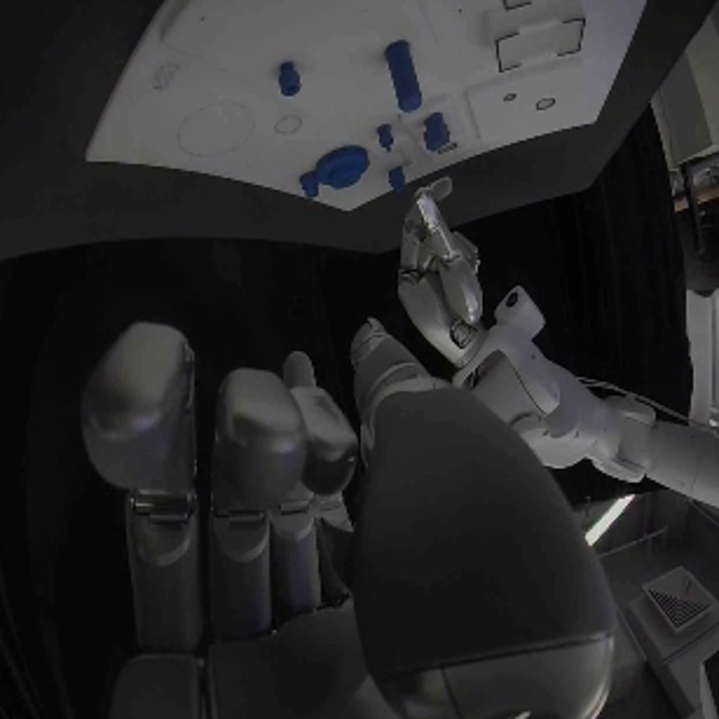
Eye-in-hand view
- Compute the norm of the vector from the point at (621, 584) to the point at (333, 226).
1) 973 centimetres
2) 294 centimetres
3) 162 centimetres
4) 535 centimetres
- 2)
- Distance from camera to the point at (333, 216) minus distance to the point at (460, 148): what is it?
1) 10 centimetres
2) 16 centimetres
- 2)
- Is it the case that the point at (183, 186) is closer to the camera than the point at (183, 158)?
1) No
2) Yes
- 1)
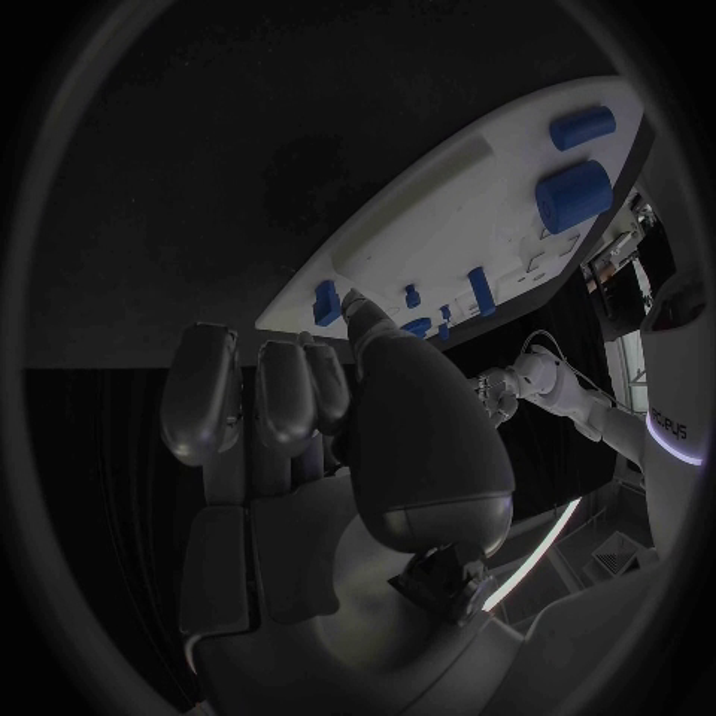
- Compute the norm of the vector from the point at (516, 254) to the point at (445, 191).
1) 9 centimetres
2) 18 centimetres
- 2)
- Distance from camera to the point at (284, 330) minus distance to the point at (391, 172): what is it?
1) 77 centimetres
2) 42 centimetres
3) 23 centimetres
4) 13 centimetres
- 4)
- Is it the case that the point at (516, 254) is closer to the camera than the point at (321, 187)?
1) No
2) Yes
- 1)
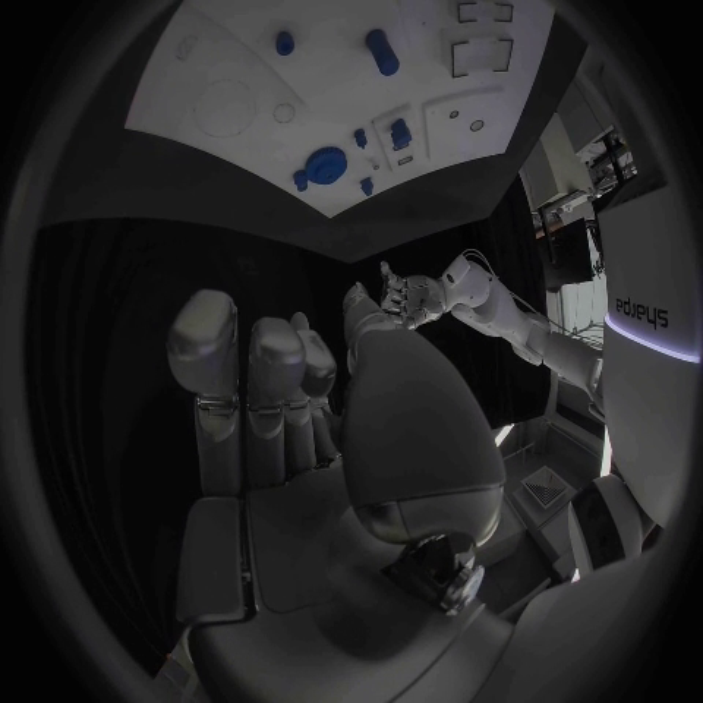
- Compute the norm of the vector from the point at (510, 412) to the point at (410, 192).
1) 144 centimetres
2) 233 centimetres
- 1)
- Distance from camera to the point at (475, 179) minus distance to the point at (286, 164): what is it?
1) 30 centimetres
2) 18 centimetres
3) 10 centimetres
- 3)
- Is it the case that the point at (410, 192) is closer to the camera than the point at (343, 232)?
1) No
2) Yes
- 2)
